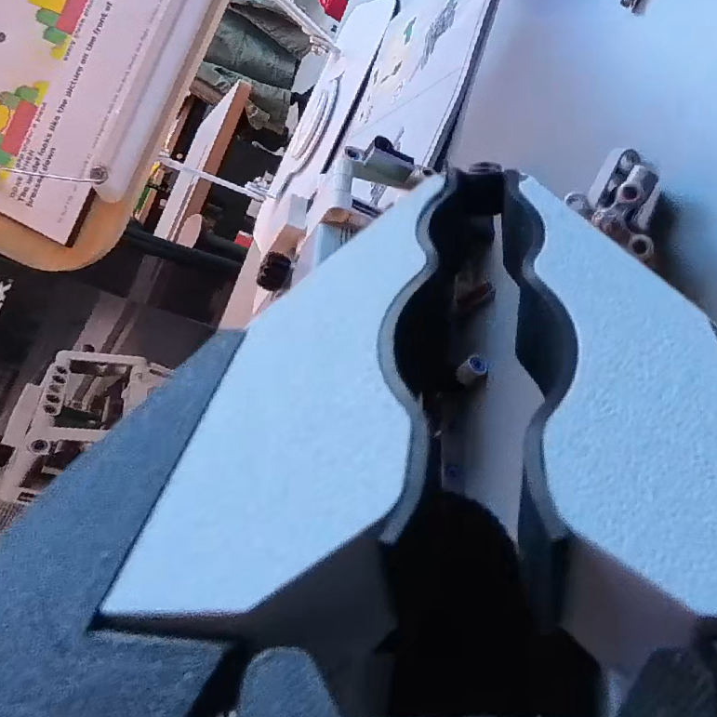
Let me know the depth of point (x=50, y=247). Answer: Estimated at 52.4 cm.
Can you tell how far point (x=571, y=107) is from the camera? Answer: 24.7 cm.
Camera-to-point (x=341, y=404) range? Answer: 8.8 cm or so.
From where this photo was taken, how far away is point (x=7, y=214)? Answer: It's 52.6 cm away.
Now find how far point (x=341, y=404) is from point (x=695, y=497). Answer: About 3.9 cm, straight-line.
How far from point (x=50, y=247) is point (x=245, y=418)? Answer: Somewhere around 47.9 cm.
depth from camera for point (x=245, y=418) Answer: That's 8.8 cm.
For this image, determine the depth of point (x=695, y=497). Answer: Roughly 7.2 cm.
